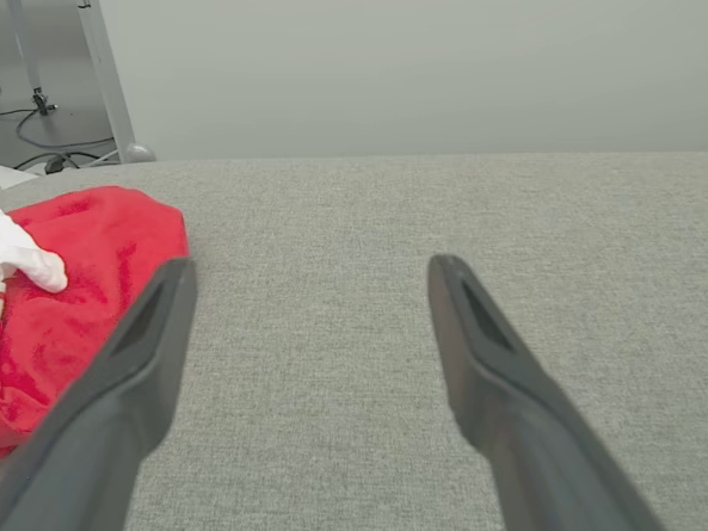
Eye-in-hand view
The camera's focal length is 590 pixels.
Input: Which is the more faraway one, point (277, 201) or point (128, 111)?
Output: point (128, 111)
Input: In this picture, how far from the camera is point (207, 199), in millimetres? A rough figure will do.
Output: 383 millimeters
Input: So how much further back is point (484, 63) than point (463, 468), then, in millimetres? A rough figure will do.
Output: 356 millimeters
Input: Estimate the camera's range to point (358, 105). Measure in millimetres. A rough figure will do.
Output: 626 millimeters
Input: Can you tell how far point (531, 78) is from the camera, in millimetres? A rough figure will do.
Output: 595 millimeters
